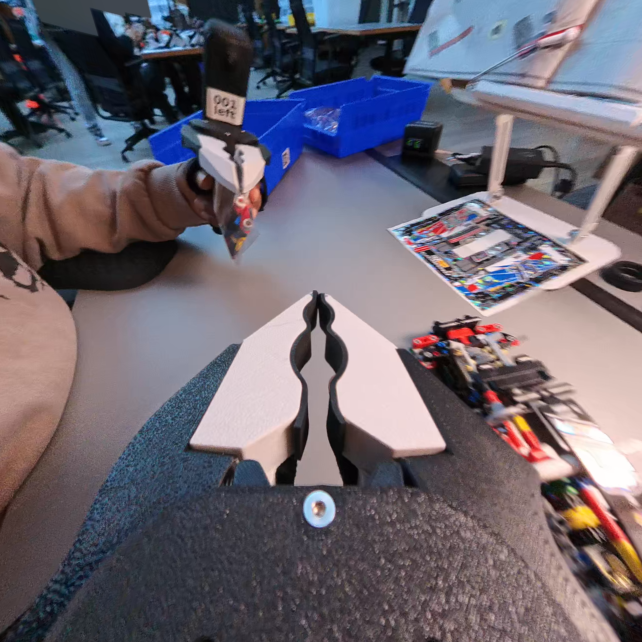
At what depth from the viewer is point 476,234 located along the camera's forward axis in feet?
1.282

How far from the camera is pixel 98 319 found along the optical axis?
33.2 centimetres

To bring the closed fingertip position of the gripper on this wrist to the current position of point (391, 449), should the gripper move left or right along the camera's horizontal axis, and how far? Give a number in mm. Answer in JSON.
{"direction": "right", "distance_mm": 17}

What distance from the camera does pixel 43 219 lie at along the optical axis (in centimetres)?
34.5

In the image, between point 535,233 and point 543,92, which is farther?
point 535,233

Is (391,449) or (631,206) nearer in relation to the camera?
(391,449)

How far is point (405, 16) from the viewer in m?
4.724

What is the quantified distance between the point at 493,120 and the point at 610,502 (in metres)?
4.051

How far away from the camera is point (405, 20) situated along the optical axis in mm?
4743

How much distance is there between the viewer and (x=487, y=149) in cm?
49.6

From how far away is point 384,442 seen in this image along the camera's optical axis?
0.214ft

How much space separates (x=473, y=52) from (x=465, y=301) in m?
0.301

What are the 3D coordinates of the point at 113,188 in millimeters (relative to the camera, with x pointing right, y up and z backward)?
(-272, 174, -354)

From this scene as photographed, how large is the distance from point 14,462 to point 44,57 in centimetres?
619.9

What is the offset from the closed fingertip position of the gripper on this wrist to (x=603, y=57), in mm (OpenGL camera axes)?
(241, 211, -77)

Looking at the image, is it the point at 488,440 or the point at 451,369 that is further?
the point at 451,369

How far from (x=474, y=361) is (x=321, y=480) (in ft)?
0.522

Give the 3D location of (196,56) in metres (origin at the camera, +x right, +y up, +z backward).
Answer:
(-1.062, 2.257, -2.297)

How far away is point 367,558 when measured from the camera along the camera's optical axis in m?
0.044

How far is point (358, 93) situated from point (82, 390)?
0.919 metres

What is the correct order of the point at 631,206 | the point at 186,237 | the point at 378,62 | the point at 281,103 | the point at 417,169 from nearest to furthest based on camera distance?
the point at 186,237 < the point at 417,169 < the point at 281,103 < the point at 631,206 < the point at 378,62

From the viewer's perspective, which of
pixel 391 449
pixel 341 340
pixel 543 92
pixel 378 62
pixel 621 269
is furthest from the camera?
pixel 378 62

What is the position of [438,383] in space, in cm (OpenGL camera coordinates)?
(3.6, -1.9, -8.1)

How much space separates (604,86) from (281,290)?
0.353 meters

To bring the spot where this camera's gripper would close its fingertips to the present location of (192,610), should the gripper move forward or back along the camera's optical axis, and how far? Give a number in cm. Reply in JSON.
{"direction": "back", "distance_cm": 11.4}

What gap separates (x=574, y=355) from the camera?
263 millimetres

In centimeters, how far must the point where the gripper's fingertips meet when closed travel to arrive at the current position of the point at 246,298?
21.2
